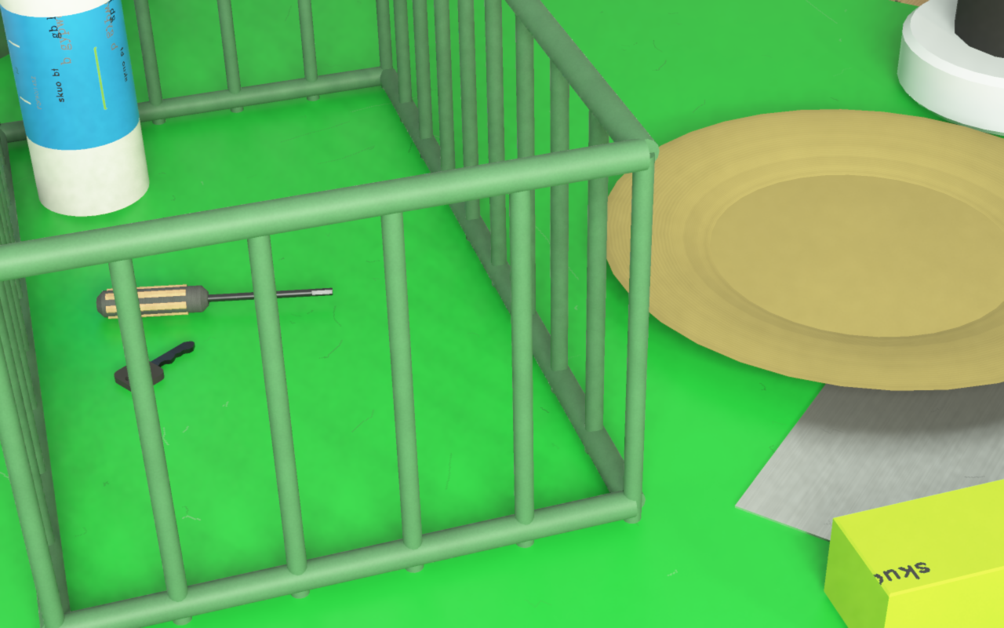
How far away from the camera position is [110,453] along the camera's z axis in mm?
726

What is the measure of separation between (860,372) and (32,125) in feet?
1.450

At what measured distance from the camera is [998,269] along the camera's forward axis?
82.4cm

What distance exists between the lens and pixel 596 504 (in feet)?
2.205

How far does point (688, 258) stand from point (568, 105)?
178mm

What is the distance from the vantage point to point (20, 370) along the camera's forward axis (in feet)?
2.182

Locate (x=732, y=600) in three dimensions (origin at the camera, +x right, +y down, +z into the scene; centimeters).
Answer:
(8.9, 11.0, 64.4)

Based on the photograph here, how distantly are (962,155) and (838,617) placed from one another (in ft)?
1.171

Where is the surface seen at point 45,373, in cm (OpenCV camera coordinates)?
(-21.2, 2.8, 77.6)

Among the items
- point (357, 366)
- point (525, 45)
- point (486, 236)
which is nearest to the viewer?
point (525, 45)

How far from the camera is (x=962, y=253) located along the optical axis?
0.837 m

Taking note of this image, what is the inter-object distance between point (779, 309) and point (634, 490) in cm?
16.6

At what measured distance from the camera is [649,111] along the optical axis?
98.0 centimetres

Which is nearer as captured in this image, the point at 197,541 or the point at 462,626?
the point at 462,626

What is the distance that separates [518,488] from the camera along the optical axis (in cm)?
65.4

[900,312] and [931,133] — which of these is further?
[931,133]

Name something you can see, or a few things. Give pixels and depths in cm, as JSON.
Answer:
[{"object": "screwdriver", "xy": [186, 299], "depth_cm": 80.5}]

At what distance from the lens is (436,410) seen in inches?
29.39
